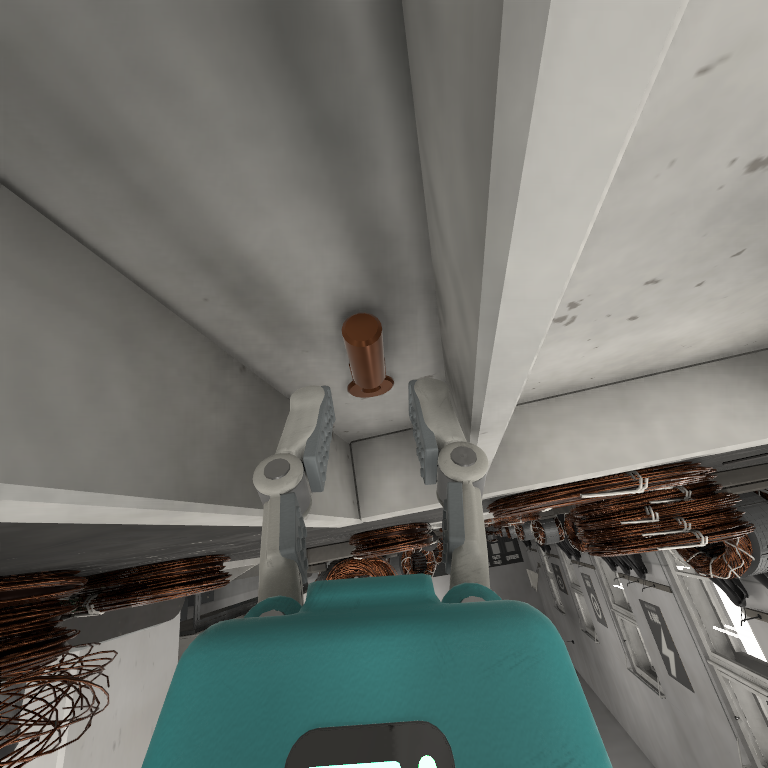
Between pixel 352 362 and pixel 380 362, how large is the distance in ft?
0.036

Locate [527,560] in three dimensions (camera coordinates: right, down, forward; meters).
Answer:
(4.220, 5.190, 10.528)

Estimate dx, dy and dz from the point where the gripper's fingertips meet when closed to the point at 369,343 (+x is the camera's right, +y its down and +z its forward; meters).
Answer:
(-0.001, -0.025, 0.001)

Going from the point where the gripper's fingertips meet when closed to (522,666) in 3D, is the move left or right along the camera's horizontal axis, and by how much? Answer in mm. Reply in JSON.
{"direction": "right", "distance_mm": 22}

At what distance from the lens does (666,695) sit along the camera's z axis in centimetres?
379.9

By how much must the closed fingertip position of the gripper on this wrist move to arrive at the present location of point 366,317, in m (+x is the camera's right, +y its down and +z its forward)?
(-0.002, -0.035, 0.004)

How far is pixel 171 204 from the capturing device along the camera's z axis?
78 mm

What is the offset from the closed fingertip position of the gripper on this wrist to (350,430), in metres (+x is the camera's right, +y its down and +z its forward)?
(-0.019, 0.020, 0.128)

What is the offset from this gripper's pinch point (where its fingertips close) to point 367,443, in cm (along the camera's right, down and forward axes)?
(-0.8, 3.3, 14.8)

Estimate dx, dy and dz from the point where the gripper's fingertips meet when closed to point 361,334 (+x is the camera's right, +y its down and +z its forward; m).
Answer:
(-0.003, -0.028, 0.001)

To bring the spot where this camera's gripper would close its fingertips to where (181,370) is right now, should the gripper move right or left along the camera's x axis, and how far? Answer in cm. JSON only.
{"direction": "left", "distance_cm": 5.5}

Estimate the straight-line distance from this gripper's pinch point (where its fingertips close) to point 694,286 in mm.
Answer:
146

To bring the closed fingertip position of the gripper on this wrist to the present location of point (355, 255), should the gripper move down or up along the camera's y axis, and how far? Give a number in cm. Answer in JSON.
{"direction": "up", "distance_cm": 4.8}

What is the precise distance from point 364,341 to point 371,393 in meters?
0.070

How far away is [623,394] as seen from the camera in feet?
0.799

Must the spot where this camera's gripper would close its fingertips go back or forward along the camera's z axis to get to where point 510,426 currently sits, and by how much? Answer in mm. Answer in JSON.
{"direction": "forward", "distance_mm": 131}

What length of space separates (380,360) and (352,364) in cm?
1.1

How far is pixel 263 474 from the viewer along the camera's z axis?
9.2 centimetres

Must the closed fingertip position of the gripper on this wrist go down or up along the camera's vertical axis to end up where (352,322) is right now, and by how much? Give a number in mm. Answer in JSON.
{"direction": "up", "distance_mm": 33}

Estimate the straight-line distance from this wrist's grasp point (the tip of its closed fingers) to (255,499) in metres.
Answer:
0.051
